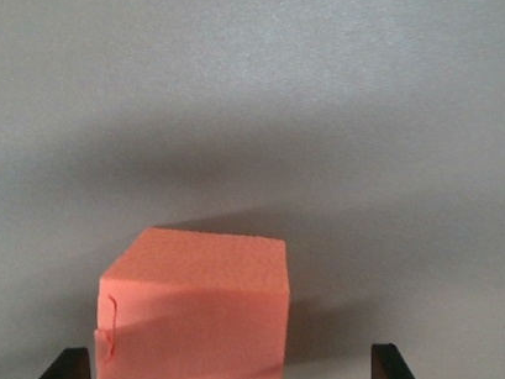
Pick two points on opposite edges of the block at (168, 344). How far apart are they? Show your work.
Physical size ≈ 5.5 cm
Opposite edges: (96, 339), (283, 354)
Size in the image = √((283 − 96)² + (354 − 339)²) = 188 px
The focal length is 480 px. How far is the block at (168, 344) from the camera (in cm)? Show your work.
Distance from the camera = focal length × physical size / size in the image = 480 × 5.5 / 188 = 14.0 cm
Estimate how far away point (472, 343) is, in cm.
20.5
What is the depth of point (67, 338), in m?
0.205
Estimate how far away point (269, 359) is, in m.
0.141
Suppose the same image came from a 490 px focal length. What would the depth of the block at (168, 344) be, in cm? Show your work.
Distance from the camera = focal length × physical size / size in the image = 490 × 5.5 / 188 = 14.3 cm
